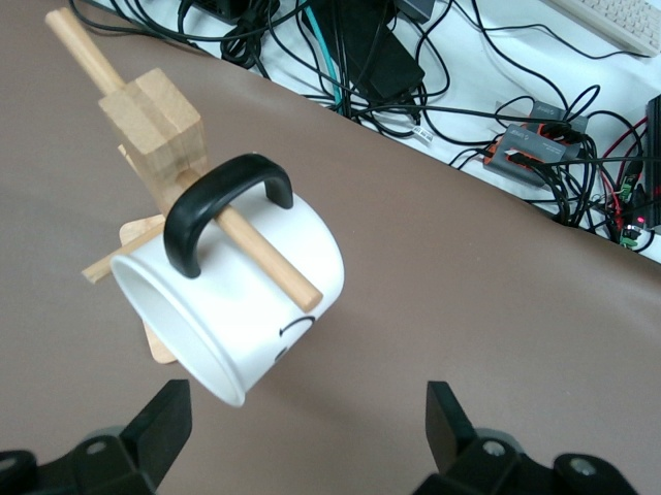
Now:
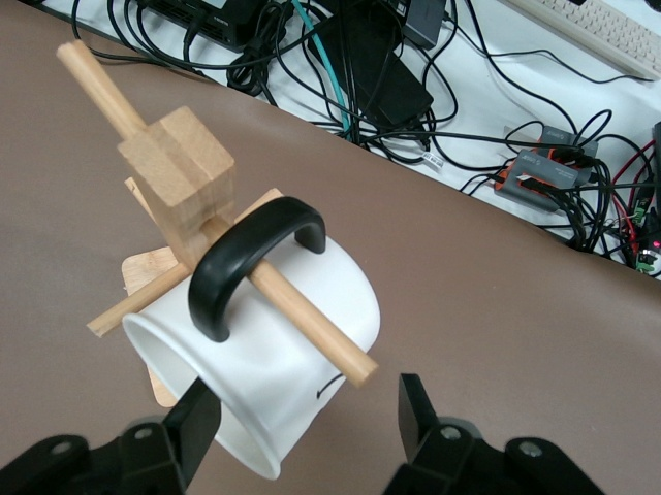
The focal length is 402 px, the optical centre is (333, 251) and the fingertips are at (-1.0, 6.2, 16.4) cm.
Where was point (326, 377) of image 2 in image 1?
[290, 317]
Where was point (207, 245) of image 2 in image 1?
[180, 193]
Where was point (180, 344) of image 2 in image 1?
[157, 279]
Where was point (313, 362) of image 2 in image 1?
[277, 303]
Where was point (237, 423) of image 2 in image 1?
[209, 356]
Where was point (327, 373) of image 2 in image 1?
[291, 314]
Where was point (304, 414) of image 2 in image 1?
[268, 350]
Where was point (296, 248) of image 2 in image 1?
[268, 203]
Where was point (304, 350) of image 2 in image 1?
[269, 290]
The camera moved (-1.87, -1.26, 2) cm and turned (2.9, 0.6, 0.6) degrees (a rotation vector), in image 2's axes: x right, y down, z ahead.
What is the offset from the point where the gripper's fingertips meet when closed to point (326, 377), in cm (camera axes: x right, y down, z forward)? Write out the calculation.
In image 1: (290, 317)
Lens distortion: small
Without the rotation = (290, 317) rotated by (-2.9, -0.6, -0.6) degrees = (286, 339)
Parallax in x = 286 - 326 = -40 px
Pixels from centre = 286 - 333 = -47 px
Depth = (focal length * move right - pixels from centre * move ahead) / parallax = (402 * (-1.87) - (-47) * 2) / (-40) = (-751.74 - (-94)) / (-40) = -657.74 / (-40) = 16.4 cm
Right of the camera = (x - centre x) * depth / focal length = (326 - 333) * 16.4 / 402 = -0.3 cm
Down from the camera = (y - centre y) * depth / focal length = (377 - 251) * 16.4 / 402 = 5.1 cm
Offset = (right, down, depth) - fingertips = (-0.3, 5.1, 16.4) - (-1.0, 6.2, 16.4) = (0.7, -1.1, 0.0) cm
Is that point where the fingertips would close? maybe
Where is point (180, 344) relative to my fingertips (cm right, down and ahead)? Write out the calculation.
In image 1: (157, 279)
Lens distortion: small
Without the rotation = (157, 279) rotated by (-2.9, -0.6, -0.6) degrees = (151, 302)
Parallax in y = 302 - 344 = -42 px
Pixels from centre = 302 - 251 = 51 px
Depth = (focal length * move down - pixels from centre * move ahead) / parallax = (402 * (-1.26) - 51 * 2) / (-42) = (-506.52 - 102) / (-42) = -608.52 / (-42) = 14.5 cm
Right of the camera = (x - centre x) * depth / focal length = (180 - 333) * 14.5 / 402 = -5.5 cm
Down from the camera = (y - centre y) * depth / focal length = (344 - 251) * 14.5 / 402 = 3.4 cm
Offset = (right, down, depth) - fingertips = (-5.5, 3.4, 14.5) - (-1.0, 6.2, 16.4) = (-4.5, -2.8, -1.9) cm
Is that point where the fingertips would close? no
